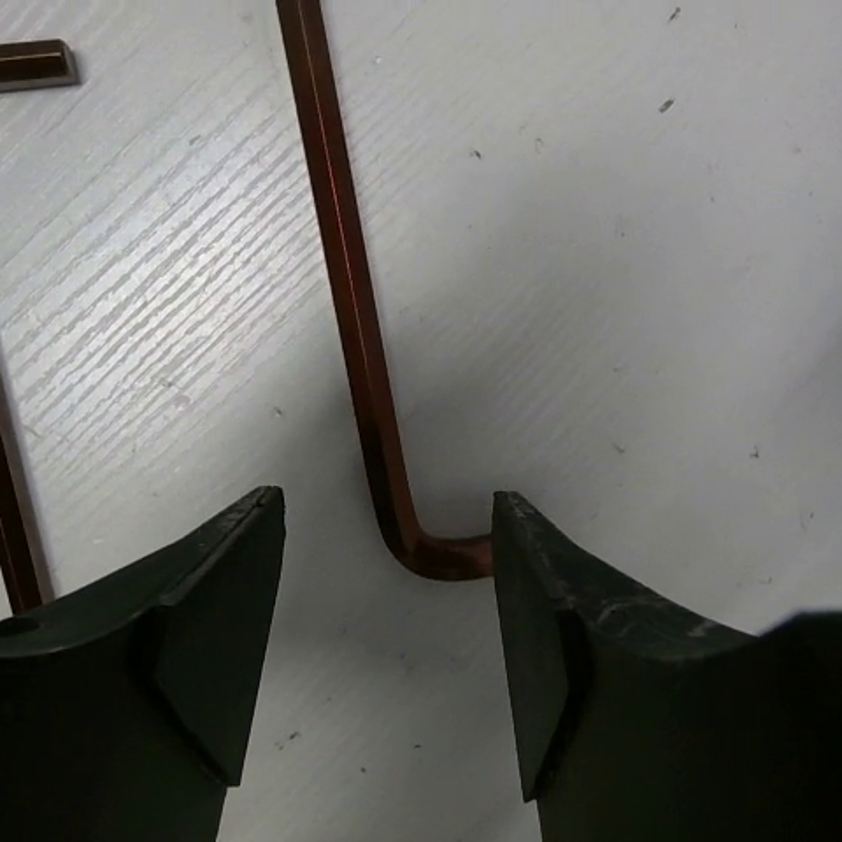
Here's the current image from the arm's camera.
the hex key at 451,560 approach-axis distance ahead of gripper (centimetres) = 0.8
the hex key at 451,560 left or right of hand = right
